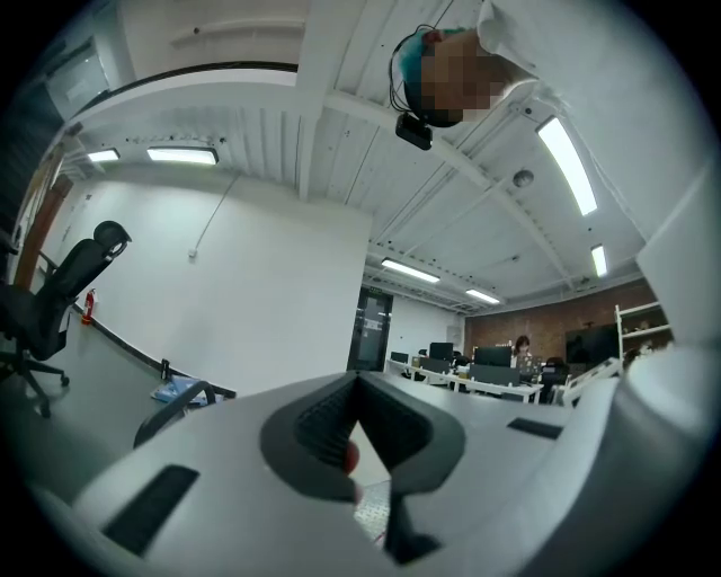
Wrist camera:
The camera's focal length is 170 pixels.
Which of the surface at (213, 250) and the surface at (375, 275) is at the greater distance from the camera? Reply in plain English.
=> Checking the surface at (213, 250) against the surface at (375, 275), the farther from the camera turns out to be the surface at (375, 275).
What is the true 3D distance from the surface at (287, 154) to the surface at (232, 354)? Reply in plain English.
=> The straight-line distance between the surface at (287, 154) and the surface at (232, 354) is 213 cm.
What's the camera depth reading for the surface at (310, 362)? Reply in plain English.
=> The surface at (310, 362) is at a depth of 157 cm.
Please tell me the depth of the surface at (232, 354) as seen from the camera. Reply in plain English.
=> The surface at (232, 354) has a depth from the camera of 133 cm.
